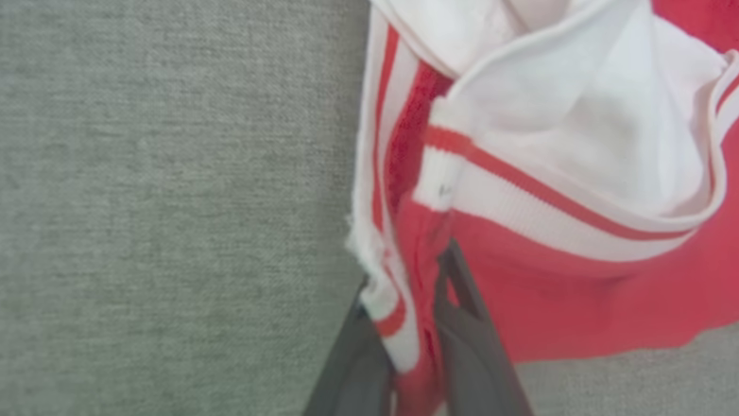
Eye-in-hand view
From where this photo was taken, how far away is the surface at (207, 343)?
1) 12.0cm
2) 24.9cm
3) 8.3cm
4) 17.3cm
1
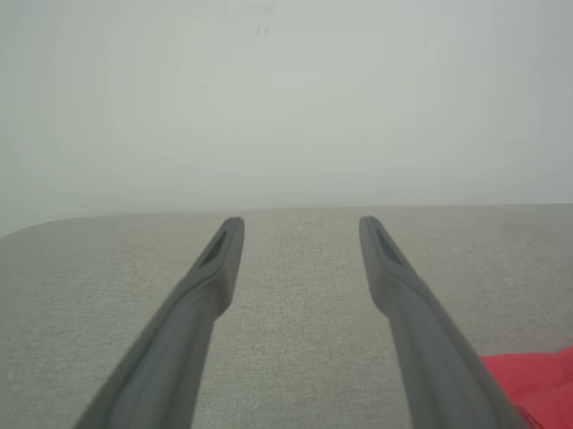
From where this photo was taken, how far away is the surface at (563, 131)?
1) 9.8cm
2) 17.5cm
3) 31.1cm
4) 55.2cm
4
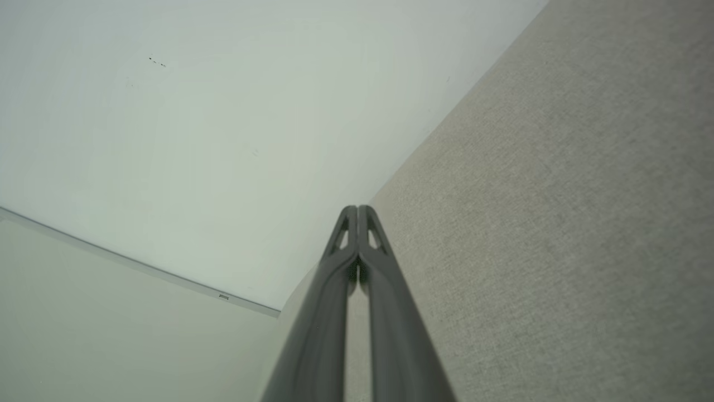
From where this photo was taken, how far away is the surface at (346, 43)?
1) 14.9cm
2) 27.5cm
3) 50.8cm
3
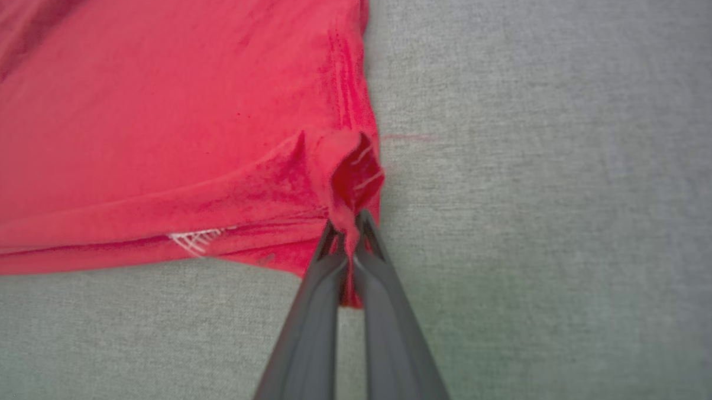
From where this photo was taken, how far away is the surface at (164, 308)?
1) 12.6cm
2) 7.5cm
1
